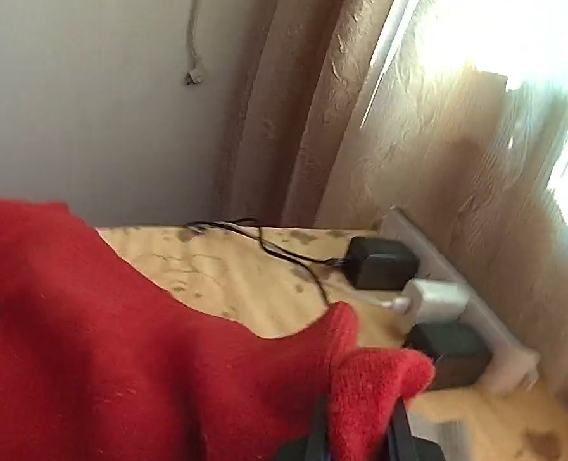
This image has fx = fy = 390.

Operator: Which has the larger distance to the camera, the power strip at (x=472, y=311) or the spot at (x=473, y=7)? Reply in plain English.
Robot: the spot at (x=473, y=7)
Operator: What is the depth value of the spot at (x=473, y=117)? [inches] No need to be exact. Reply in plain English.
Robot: It's about 17 in away.
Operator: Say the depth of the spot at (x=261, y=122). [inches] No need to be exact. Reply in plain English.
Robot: Estimated at 31 in.
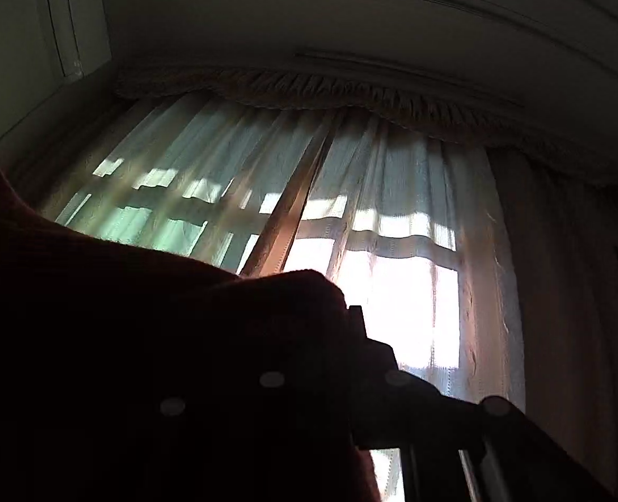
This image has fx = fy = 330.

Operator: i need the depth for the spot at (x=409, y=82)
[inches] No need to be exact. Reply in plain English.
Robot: Roughly 48 in from the viewpoint.
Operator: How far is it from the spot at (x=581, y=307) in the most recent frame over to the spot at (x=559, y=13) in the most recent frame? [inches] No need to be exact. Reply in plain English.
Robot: Just about 47 in.
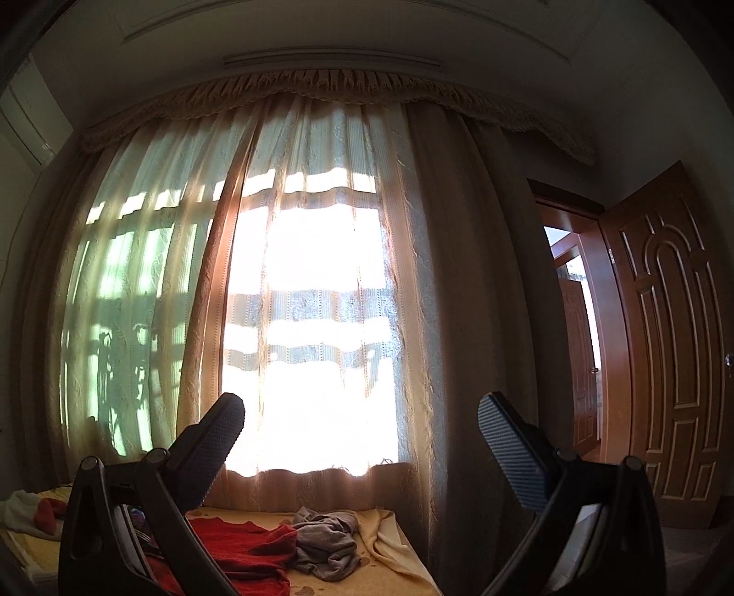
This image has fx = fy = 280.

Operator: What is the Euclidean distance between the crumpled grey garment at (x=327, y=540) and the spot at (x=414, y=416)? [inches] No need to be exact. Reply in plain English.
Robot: My estimate is 17 in.
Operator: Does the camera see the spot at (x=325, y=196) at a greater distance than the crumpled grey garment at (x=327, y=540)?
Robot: yes
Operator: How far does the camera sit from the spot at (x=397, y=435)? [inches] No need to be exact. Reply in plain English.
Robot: I'd say 32 in.
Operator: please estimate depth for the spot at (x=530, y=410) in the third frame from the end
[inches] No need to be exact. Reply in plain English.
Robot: The spot at (x=530, y=410) in the third frame from the end sits about 10 in away.
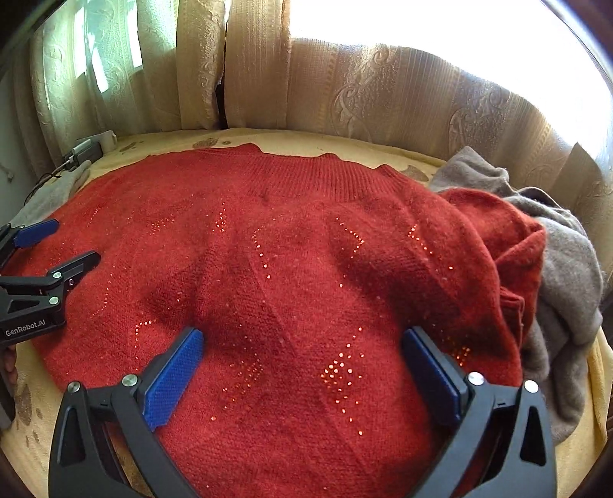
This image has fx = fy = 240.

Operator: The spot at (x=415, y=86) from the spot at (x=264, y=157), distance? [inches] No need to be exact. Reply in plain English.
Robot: That's roughly 9 in.
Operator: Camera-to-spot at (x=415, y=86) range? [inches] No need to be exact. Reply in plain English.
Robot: I'd estimate 9 in.
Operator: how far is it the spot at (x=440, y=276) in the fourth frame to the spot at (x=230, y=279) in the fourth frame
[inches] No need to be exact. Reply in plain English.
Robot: The distance is about 4 in.
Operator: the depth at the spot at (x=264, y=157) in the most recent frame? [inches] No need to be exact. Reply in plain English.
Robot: The camera is 9 in from the spot at (x=264, y=157) in the most recent frame.
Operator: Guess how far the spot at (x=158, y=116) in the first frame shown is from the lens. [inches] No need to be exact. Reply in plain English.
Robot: Roughly 36 in from the viewpoint.
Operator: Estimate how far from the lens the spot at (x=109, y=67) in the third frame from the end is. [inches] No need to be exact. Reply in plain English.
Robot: Estimated at 50 in.
